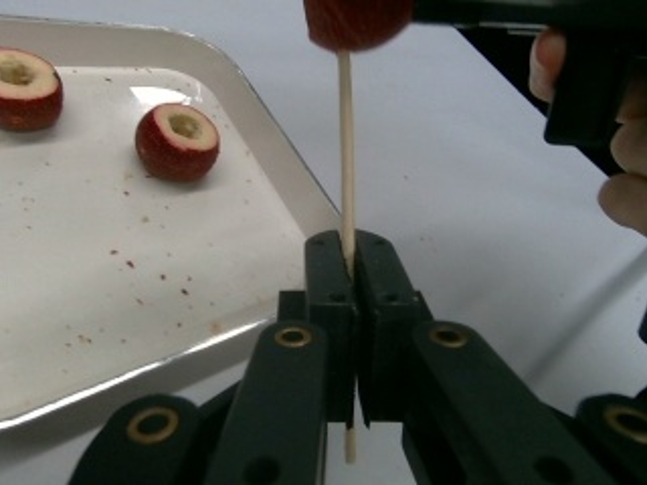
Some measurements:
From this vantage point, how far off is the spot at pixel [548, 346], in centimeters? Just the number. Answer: 22.5
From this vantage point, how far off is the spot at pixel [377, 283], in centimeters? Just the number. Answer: 8.0
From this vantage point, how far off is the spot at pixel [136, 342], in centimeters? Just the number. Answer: 13.0
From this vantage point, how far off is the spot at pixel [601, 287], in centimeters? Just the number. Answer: 28.2
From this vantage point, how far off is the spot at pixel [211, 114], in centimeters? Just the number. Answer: 20.6
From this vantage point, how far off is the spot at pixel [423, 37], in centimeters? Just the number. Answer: 40.8
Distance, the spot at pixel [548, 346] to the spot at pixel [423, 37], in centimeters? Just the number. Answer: 30.3
